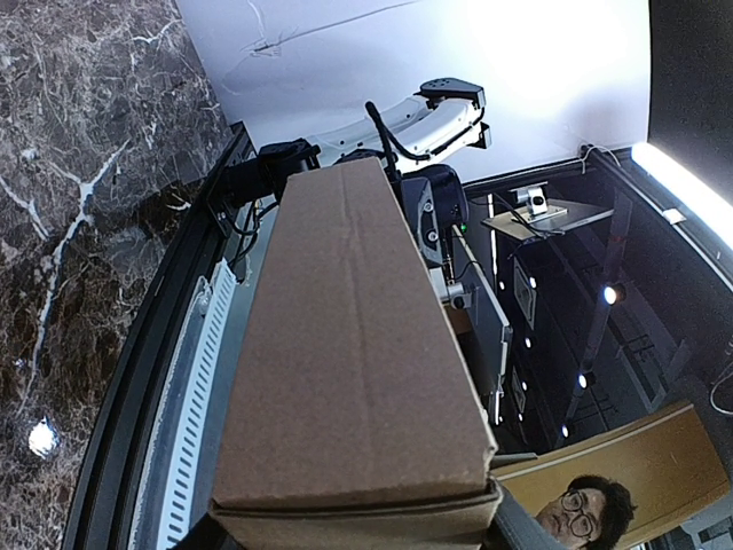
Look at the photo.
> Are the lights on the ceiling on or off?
On
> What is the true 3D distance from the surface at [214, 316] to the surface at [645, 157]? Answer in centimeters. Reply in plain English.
In the real scene, the surface at [214, 316] and the surface at [645, 157] are separated by 80.2 centimeters, point to point.
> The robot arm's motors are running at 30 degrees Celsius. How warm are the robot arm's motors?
30 degrees Celsius
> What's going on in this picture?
A tilted close-up shows a long brown cardboard box in front of the camera, with a robot arm behind it and a person with glasses looking on from the lower right.
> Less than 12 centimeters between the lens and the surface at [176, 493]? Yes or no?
yes
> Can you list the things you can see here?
A cardboard box, a white and black robot arm, dark marbled stone, a slotted metal strip, ceiling lights and a person with glasses.
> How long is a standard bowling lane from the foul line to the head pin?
It is 60 feet, or about 18.3 metres, long.
